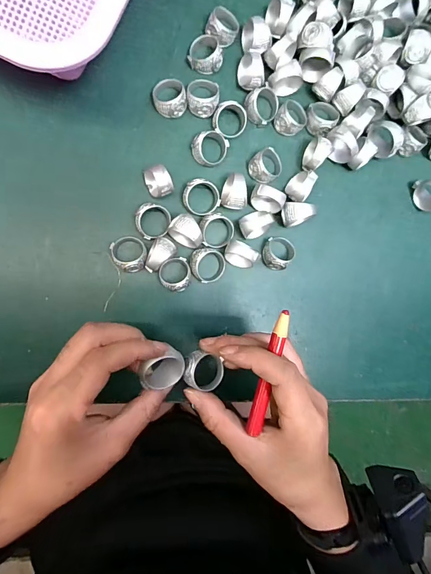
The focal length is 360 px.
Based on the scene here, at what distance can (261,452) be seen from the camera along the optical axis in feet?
0.69

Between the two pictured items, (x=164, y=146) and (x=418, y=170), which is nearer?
(x=164, y=146)

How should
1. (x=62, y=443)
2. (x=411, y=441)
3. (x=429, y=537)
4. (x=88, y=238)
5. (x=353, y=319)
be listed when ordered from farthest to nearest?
(x=411, y=441), (x=429, y=537), (x=353, y=319), (x=88, y=238), (x=62, y=443)

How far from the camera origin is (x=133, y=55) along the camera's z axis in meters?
0.28

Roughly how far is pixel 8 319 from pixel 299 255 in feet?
0.75

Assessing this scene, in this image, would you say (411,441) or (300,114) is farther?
(411,441)

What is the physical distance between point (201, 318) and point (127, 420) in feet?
0.35

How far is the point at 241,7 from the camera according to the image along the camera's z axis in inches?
11.34

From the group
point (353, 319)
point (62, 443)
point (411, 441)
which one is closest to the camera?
point (62, 443)

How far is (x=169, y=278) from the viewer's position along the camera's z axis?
0.941ft

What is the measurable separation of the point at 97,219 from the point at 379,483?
0.27m

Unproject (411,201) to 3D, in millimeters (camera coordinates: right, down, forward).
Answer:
(168, -73, 313)

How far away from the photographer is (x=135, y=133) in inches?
11.02

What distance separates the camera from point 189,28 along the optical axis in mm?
283

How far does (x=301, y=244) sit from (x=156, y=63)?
181mm

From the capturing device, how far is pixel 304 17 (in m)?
0.27

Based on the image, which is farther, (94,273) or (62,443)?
(94,273)

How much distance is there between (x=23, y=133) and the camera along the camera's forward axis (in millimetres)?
267

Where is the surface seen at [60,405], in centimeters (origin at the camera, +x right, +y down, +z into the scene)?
(-7.6, 5.8, 17.7)

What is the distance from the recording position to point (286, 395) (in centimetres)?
19.3

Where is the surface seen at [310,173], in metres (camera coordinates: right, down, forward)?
(0.072, -0.087, 0.277)

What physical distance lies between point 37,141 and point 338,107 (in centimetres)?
23.2

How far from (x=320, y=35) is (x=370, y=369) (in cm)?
26.8
